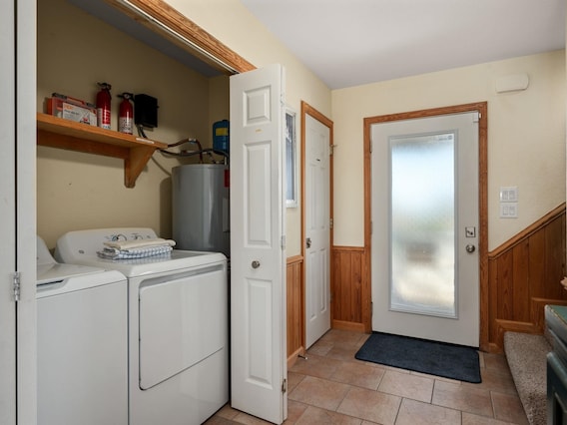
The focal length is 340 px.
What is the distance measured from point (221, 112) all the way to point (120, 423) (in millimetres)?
2417

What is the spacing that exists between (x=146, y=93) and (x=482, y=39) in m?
2.53

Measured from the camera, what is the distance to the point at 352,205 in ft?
11.4

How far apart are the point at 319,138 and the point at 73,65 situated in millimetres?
2004

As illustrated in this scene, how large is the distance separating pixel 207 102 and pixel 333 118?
4.26 feet

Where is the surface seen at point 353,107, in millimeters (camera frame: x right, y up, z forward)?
(719, 1072, 3482)

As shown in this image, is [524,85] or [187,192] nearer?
[187,192]

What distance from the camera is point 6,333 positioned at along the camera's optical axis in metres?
0.96

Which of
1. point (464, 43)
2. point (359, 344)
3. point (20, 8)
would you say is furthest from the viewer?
point (359, 344)

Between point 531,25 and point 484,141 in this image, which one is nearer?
point 531,25

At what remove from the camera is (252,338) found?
6.77 ft

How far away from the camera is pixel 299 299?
114 inches

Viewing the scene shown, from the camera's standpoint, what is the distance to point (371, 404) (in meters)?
2.15

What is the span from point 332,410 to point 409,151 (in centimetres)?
228

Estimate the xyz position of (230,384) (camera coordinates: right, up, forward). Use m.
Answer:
(-0.33, -1.08, 2.17)

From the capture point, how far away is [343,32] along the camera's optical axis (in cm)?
246

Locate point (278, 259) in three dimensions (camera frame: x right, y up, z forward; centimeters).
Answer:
(-3, -27, 197)

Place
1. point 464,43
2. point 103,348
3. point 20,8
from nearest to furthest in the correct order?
point 20,8 < point 103,348 < point 464,43

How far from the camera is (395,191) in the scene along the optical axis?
3.25 m

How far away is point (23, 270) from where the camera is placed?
1.00 meters

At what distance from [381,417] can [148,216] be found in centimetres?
205

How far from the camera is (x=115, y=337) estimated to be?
1512 millimetres

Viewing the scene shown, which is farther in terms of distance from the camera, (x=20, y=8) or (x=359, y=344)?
(x=359, y=344)
